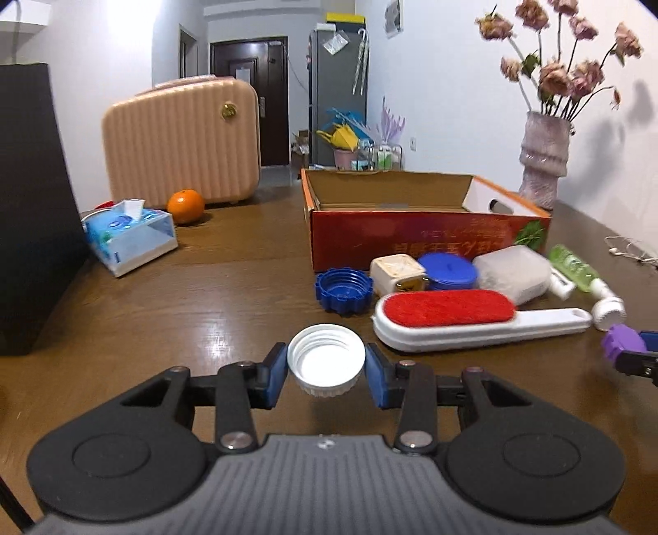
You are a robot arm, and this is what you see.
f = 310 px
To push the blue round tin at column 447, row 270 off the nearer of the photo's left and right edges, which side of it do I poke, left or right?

Left

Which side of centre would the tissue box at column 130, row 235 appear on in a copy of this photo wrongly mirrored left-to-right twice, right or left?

Left

